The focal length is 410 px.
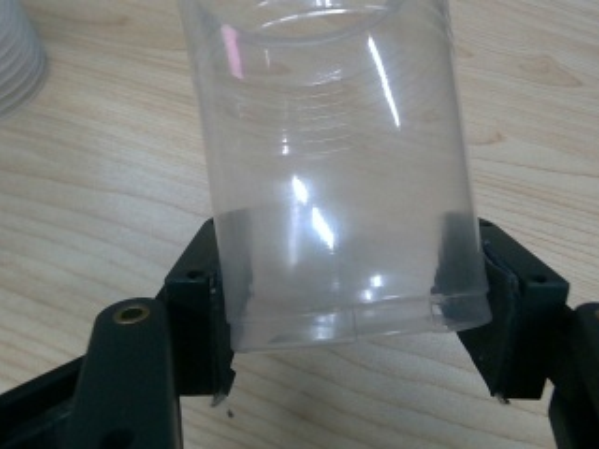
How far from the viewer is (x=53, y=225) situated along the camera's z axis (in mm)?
161

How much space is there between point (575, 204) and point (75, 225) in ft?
0.741

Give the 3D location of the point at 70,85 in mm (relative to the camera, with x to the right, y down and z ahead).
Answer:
(-110, -67, 195)

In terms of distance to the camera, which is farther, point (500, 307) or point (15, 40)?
point (15, 40)

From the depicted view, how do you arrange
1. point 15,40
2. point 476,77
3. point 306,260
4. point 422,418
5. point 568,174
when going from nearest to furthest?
point 306,260 → point 422,418 → point 15,40 → point 568,174 → point 476,77

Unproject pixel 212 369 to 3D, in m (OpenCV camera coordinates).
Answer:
(-0.016, 0.026, 0.074)

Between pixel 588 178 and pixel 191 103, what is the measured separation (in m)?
0.203

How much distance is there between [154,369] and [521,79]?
0.255 metres

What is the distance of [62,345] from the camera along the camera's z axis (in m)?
0.141

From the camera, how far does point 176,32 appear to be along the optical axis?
0.220 metres

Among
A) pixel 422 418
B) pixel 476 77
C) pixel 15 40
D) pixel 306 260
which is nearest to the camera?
pixel 306 260

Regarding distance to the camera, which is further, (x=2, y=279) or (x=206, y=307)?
(x=2, y=279)

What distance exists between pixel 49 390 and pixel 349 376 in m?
0.105

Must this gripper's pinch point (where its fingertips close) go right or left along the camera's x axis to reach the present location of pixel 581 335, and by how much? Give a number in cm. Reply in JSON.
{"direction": "right", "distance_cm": 3.4}

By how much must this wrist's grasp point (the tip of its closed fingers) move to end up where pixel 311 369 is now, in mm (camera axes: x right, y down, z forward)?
(-6, 46, 34)

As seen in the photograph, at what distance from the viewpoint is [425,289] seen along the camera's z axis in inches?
2.75

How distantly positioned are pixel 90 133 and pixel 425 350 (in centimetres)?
17.0

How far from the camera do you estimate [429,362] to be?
15.2 cm

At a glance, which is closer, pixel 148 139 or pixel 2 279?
pixel 2 279

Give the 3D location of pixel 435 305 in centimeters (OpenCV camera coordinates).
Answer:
(2.3, 1.4, 6.9)

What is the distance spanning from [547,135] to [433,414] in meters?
0.160

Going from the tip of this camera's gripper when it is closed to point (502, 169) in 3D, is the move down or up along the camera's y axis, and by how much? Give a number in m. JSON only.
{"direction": "up", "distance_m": 0.034}

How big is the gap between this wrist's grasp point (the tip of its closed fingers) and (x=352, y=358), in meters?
0.058

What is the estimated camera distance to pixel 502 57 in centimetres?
24.1

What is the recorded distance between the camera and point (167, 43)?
21.5cm

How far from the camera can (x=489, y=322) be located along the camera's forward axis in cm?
7.5

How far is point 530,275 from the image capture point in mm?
71
